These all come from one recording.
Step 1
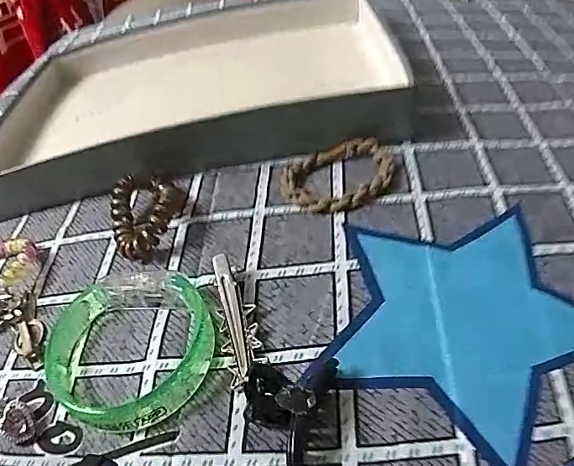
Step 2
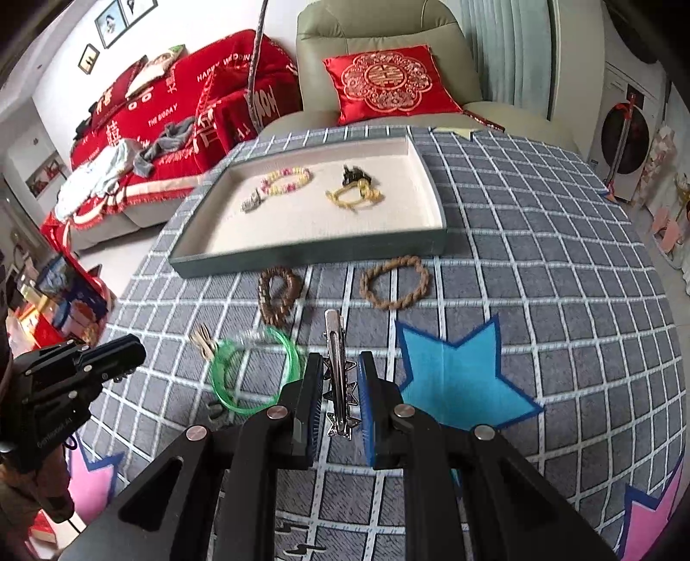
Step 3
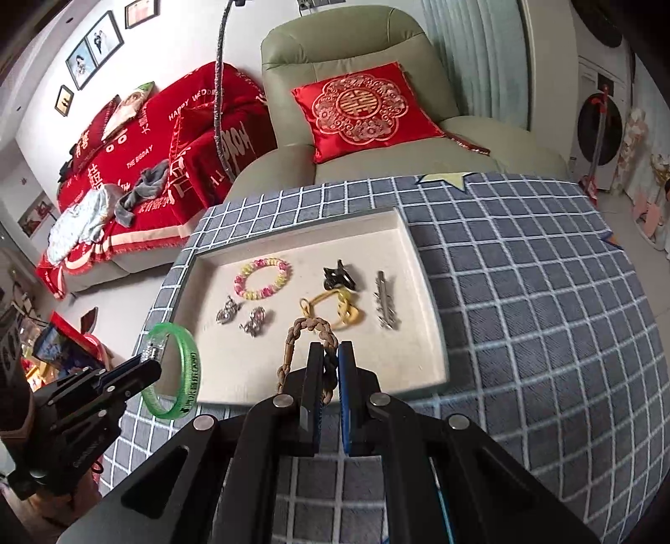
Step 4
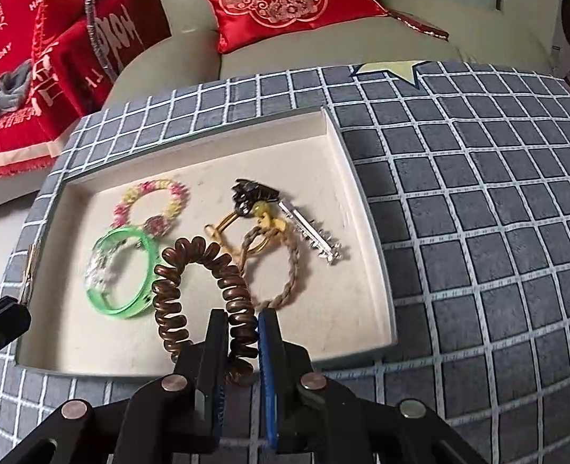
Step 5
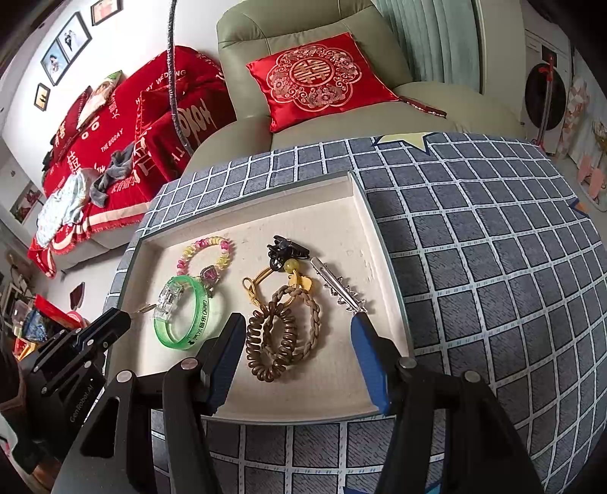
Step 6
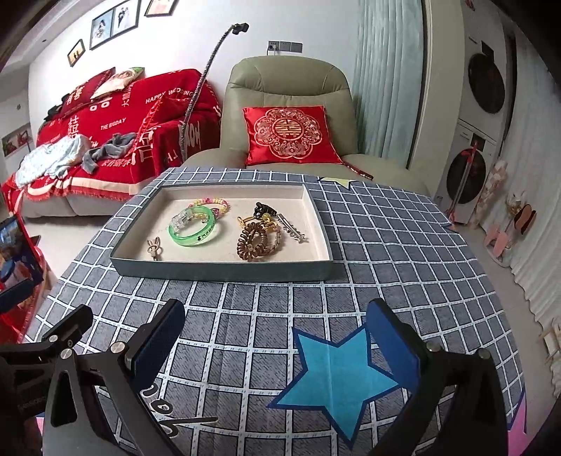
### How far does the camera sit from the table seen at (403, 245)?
33cm

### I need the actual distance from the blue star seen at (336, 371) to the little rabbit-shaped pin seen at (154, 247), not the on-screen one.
29cm

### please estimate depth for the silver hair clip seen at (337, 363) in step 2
12cm

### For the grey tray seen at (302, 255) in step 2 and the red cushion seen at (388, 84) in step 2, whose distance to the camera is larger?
The red cushion

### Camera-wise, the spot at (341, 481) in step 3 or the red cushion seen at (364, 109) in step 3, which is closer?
The spot at (341, 481) in step 3

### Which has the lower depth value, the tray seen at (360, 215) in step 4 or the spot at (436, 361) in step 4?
The spot at (436, 361) in step 4

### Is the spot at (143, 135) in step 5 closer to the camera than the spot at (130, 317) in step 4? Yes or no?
No

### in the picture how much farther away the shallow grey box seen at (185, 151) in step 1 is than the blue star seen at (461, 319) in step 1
9cm

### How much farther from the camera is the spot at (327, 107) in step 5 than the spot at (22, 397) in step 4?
38cm

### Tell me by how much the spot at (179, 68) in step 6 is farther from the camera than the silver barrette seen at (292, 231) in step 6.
89cm

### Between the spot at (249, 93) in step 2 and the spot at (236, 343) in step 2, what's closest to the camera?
The spot at (236, 343) in step 2

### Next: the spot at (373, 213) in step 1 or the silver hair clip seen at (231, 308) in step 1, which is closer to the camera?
The silver hair clip seen at (231, 308) in step 1

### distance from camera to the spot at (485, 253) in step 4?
21cm

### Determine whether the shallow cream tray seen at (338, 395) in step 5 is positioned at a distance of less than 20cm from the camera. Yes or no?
Yes

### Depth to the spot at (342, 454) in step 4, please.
5cm

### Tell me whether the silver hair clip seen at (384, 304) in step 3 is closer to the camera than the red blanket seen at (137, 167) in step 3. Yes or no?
Yes

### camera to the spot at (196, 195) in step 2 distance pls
40cm

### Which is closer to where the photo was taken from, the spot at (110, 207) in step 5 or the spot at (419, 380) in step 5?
The spot at (419, 380) in step 5

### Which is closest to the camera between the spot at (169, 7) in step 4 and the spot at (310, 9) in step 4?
The spot at (310, 9) in step 4

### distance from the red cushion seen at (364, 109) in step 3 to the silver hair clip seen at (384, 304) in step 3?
71cm

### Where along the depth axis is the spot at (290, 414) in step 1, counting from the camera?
17cm

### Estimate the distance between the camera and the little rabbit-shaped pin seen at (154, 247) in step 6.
29cm

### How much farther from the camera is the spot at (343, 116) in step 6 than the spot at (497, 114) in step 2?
44cm

